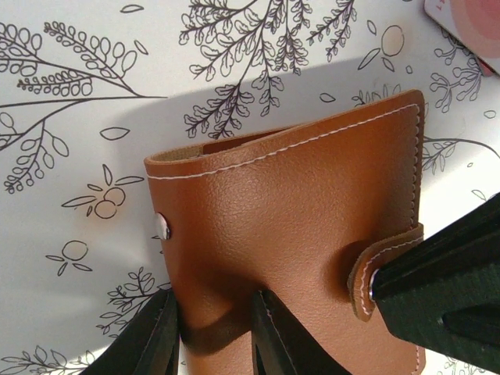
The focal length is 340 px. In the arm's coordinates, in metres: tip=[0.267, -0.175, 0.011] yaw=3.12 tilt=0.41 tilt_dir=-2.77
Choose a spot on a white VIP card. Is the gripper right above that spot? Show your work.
White VIP card: pixel (494, 25)
Spot straight below the gripper: (216, 308)
Error right in the image ~ 0.103 m
Error up in the image ~ 0.079 m
Image right, in the arm's axes = (cos(yaw), sin(yaw)) = (cos(3.12), sin(3.12)) = (-1.000, 0.022)
Image up, in the arm's axes = (-sin(yaw), cos(yaw)) = (-0.022, -1.000)
Move = error right * image right + error up * image up = 0.103 * (-1.000, 0.022) + 0.079 * (-0.022, -1.000) = (-0.105, -0.077) m
New position = tip + move = (0.267, -0.175) + (-0.105, -0.077) = (0.162, -0.252) m
Length of the move = sqrt((-0.105)**2 + (-0.077)**2) = 0.130 m
Lined up (within 0.02 m)? 0.130 >= 0.02, so no
